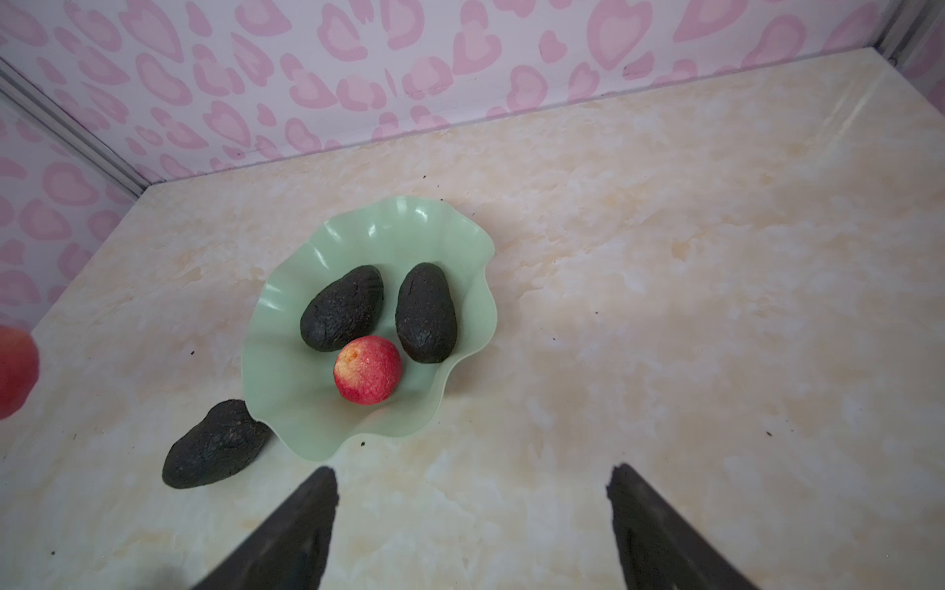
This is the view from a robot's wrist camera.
Which direction, right or left as seen in the image, should the red apple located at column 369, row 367 be nudged to get it closer to the dark avocado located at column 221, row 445?
left
Suppose a straight sweep across the picture passes the red apple and then the dark avocado. Does it end on the right or left side?
left
